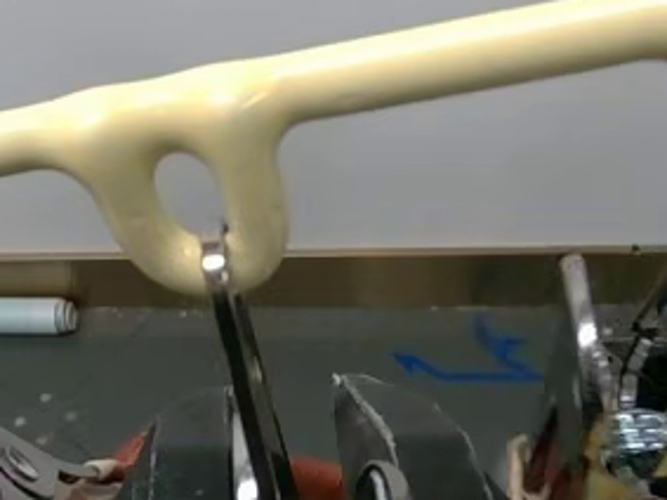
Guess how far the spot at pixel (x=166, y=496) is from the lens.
approximately 7.4 cm
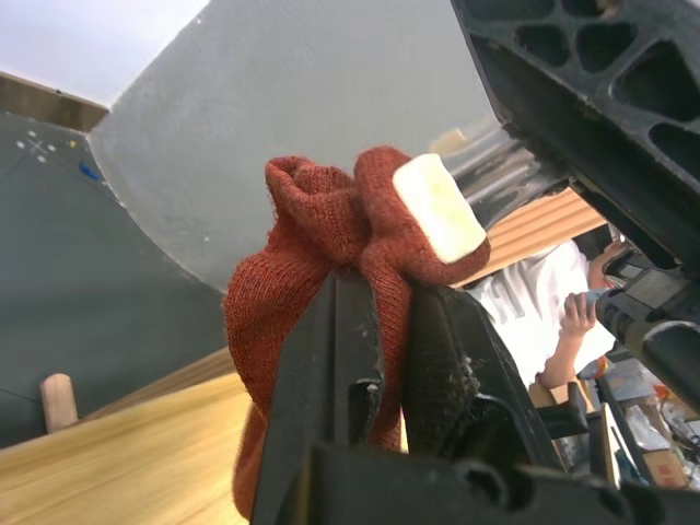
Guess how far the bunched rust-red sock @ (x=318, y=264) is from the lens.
approximately 9.5 cm
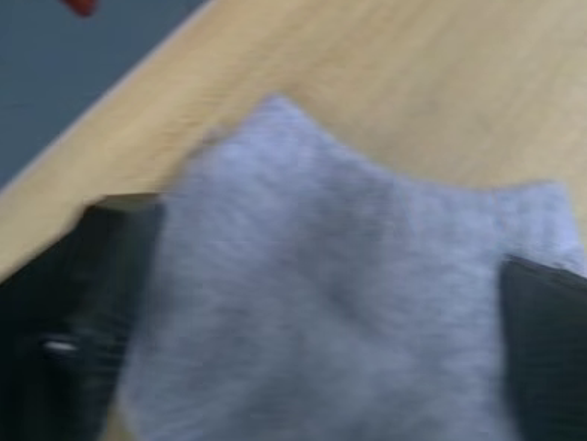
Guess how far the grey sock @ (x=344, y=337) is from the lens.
approximately 10.2 cm
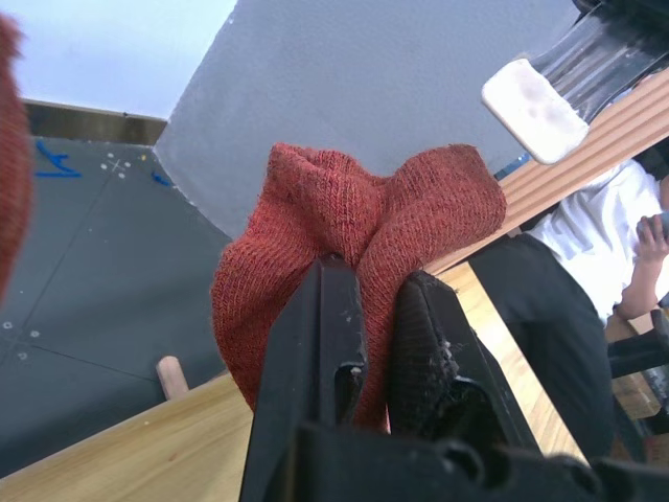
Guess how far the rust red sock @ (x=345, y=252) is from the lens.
approximately 9.7 cm
